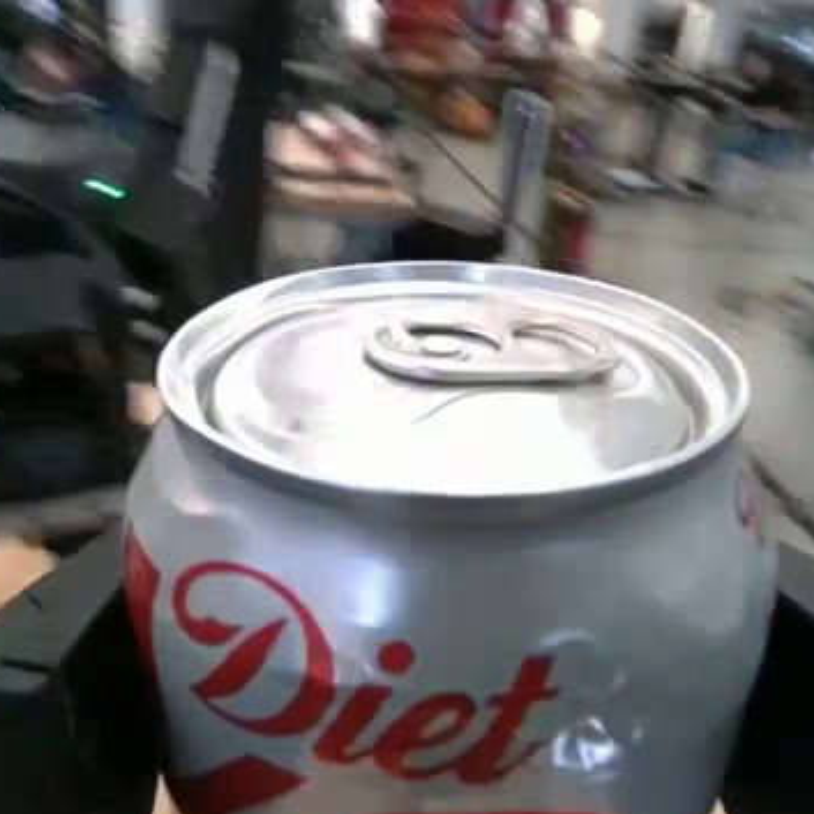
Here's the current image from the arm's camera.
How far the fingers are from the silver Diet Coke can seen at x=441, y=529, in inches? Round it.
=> 2 inches
